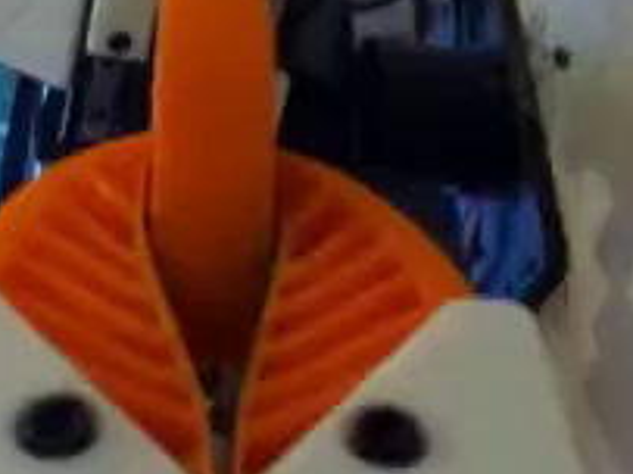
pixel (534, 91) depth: 50.3 centimeters
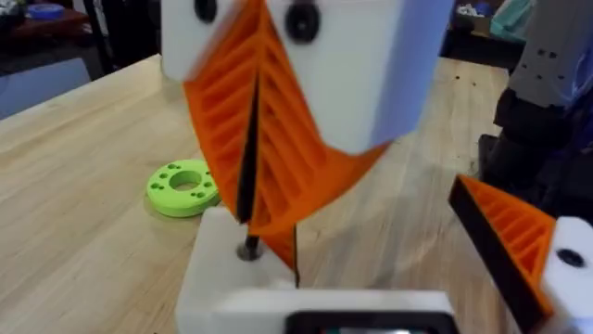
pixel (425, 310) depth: 9.7 centimeters
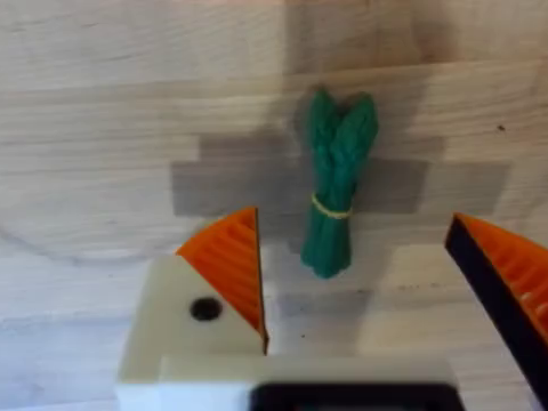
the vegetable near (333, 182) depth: 19.9 centimeters
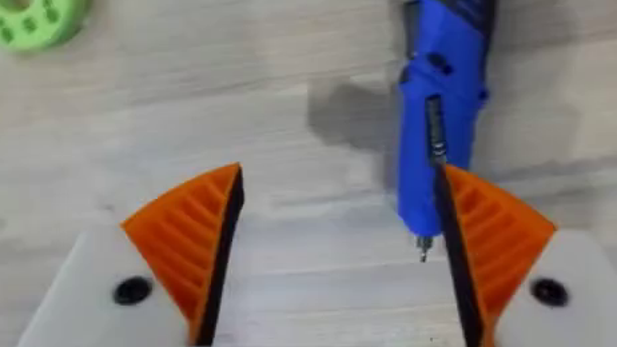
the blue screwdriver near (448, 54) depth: 28.0 centimeters
